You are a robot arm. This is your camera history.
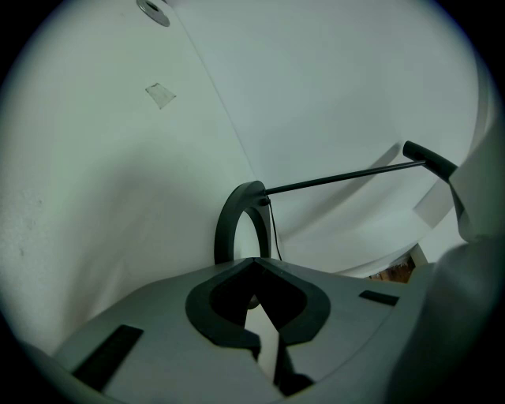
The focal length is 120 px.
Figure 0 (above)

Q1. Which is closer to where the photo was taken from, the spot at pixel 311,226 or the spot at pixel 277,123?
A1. The spot at pixel 277,123

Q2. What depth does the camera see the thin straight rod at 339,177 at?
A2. About 170 millimetres

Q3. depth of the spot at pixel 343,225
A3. About 365 millimetres

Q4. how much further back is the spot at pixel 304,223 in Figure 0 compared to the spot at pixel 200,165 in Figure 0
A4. About 268 millimetres

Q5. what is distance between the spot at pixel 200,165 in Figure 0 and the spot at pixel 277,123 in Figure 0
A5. About 187 millimetres

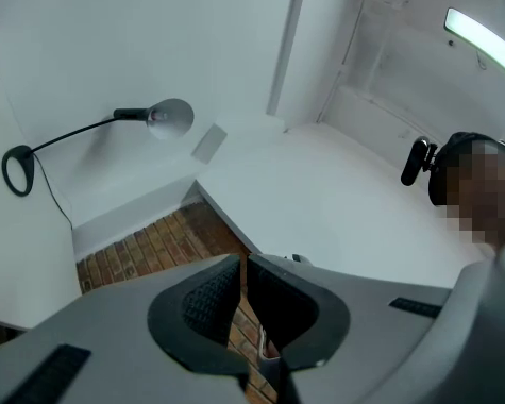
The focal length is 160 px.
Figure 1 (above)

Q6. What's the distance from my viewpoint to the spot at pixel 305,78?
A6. About 932 millimetres

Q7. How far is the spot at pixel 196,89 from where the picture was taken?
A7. About 588 millimetres

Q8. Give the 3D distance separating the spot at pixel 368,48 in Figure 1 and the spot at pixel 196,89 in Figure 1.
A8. About 1750 millimetres

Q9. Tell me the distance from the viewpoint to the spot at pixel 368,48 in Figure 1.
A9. About 951 millimetres

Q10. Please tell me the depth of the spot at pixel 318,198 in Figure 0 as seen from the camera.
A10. About 307 millimetres

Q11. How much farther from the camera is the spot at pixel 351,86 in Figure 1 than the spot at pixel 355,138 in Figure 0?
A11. 1094 millimetres

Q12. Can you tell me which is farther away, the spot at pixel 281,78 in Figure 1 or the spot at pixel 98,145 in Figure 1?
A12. The spot at pixel 281,78 in Figure 1

